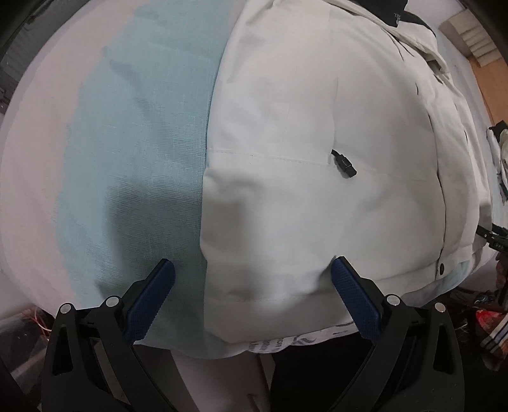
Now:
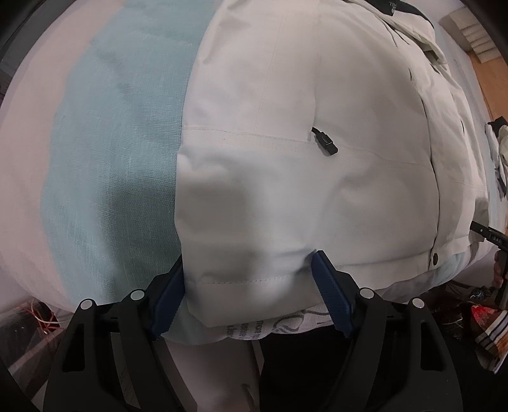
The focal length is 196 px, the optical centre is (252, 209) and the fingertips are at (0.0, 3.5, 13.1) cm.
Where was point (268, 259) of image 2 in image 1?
[291, 278]
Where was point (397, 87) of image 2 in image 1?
[406, 103]
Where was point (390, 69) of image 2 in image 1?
[398, 85]
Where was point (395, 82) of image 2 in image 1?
[404, 98]
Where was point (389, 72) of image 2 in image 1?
[397, 88]
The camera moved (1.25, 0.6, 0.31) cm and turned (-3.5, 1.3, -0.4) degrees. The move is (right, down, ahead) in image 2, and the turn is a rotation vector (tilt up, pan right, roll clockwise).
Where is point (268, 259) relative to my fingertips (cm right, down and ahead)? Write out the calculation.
In image 1: (291, 278)
Lens distortion: too large to triangulate
Estimated depth ~ 10.2 cm
Right of the camera = (x - centre x) * depth / focal length = (268 - 252) * 10.2 / 196 = 0.8 cm
Down from the camera = (y - centre y) * depth / focal length = (259 - 209) * 10.2 / 196 = 2.6 cm
Offset = (right, down, depth) - fingertips = (0.8, 2.6, 10.2) - (0.0, 3.5, 13.1) = (0.8, -0.9, -2.9) cm
Is that point where the fingertips would close? maybe
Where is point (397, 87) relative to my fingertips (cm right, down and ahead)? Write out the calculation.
In image 1: (406, 103)
Lens distortion: too large to triangulate
Estimated depth ~ 13.6 cm
Right of the camera ~ 15.8 cm
Down from the camera ~ -13.2 cm
Offset = (right, down, depth) - fingertips = (15.8, -13.2, 13.6) - (0.0, 3.5, 13.1) = (15.8, -16.7, 0.5) cm
Is that point where the fingertips would close? no
